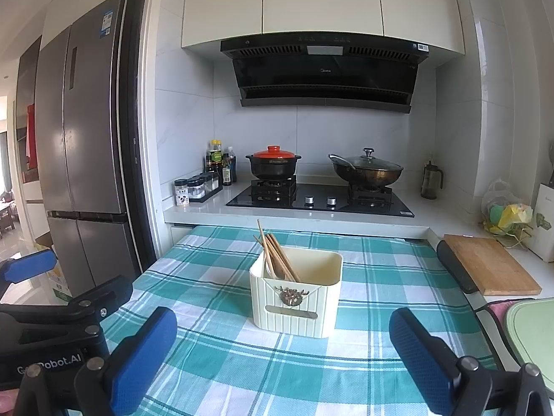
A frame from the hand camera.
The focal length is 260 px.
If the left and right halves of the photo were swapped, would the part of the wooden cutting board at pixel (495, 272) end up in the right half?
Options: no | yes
no
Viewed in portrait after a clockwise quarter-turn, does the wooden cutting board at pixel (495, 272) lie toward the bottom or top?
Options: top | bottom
bottom
